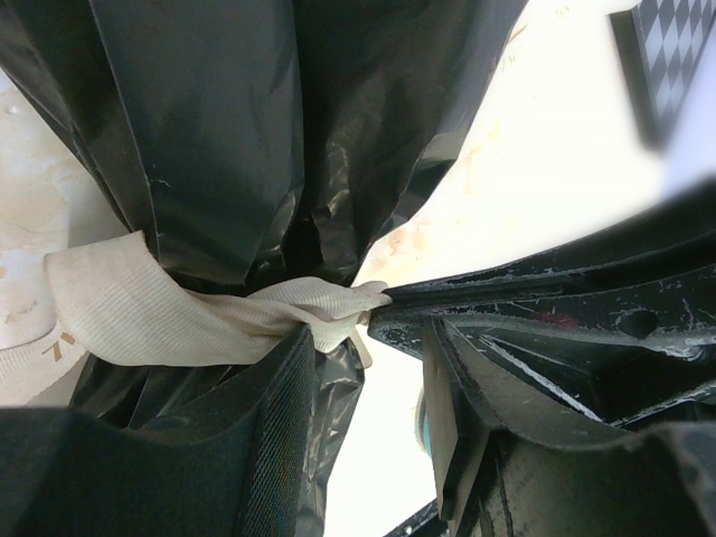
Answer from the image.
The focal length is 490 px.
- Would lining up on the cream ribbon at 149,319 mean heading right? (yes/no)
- no
